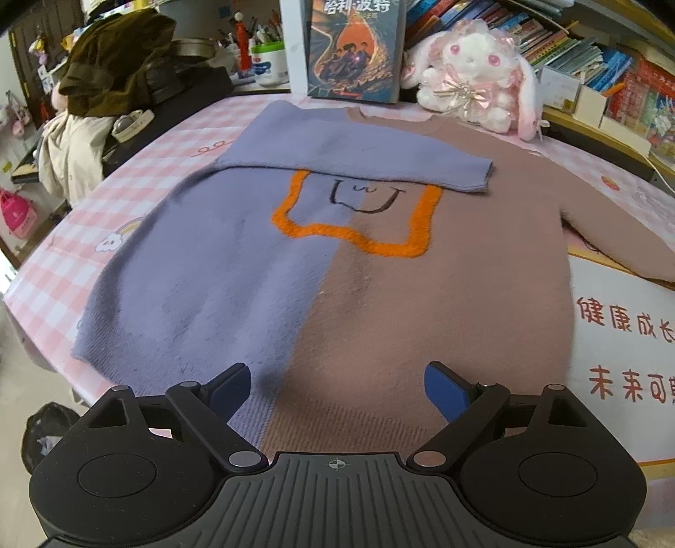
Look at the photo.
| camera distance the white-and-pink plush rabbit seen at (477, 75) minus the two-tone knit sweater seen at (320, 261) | 12.2 cm |
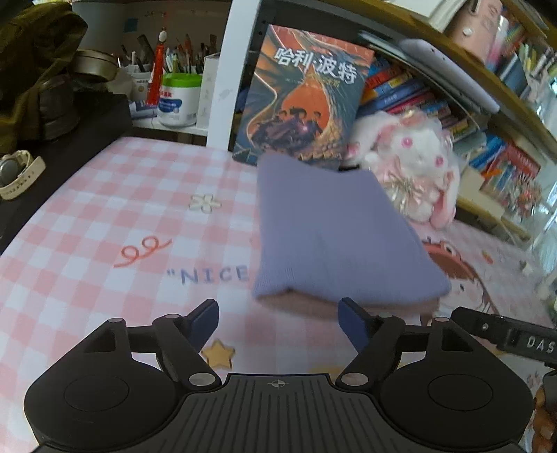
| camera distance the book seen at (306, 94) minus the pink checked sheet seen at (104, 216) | 8.9 cm |
